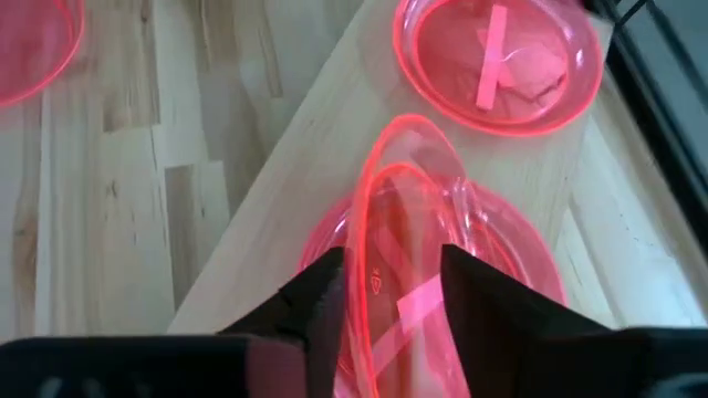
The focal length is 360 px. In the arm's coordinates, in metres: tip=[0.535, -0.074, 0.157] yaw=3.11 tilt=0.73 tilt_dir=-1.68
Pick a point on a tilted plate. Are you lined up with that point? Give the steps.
Tilted plate: pixel (389, 243)
Where the gripper would land if it went straight down: (367, 298)
Gap right in the picture ≈ 0.013 m
Gap up in the picture ≈ 0.031 m
Picture right, in the arm's axes = (cos(yaw), sin(yaw)) = (cos(3.11), sin(3.11)) = (-1.000, 0.032)
Picture up, in the arm's axes = (-sin(yaw), cos(yaw)) = (-0.032, -1.000)
Move = gap right × picture right + gap up × picture up = 0.013 × (-1.000, 0.032) + 0.031 × (-0.032, -1.000) = (-0.014, -0.031) m
New position = tip + move = (0.535, -0.074) + (-0.014, -0.031) = (0.521, -0.105) m
Length of the move = √((-0.014)² + (-0.031)²) = 0.034 m
Lined up (within 0.02 m)? 0.034 ≥ 0.02, so no
